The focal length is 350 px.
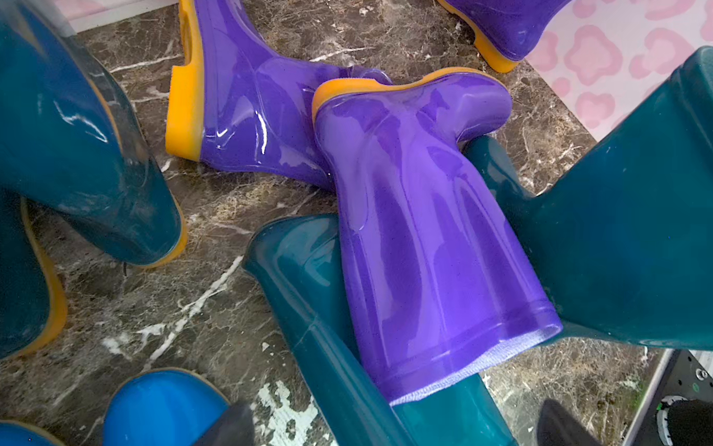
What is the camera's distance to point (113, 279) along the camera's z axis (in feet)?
1.087

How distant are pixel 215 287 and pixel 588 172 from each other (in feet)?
1.104

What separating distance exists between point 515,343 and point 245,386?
0.761 ft

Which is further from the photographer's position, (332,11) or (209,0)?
(332,11)

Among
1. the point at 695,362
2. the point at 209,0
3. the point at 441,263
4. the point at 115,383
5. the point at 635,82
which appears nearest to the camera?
the point at 441,263

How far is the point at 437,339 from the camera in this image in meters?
0.231

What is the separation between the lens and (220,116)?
34.0 centimetres

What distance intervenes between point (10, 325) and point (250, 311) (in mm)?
156

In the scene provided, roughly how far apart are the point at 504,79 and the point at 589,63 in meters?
0.164

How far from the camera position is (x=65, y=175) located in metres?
0.167

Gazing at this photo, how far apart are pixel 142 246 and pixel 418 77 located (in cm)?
38.7

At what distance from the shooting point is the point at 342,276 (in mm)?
292

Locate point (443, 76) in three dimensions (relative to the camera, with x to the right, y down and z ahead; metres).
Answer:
(0.094, -0.147, 0.367)

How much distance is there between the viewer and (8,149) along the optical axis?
13.7cm

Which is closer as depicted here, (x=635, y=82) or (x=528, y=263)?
(x=528, y=263)

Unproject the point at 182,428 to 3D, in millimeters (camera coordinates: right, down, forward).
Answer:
(-121, 136, 264)

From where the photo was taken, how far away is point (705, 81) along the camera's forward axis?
0.172 meters

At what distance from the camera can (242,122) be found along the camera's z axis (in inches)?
13.73

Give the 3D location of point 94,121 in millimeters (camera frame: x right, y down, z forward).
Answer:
(-115, -42, 170)

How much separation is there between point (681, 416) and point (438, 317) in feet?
1.213

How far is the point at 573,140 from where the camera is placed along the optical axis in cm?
52.8

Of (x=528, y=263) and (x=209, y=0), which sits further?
(x=209, y=0)

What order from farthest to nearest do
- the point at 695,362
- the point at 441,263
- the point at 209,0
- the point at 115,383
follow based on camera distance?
1. the point at 695,362
2. the point at 209,0
3. the point at 115,383
4. the point at 441,263
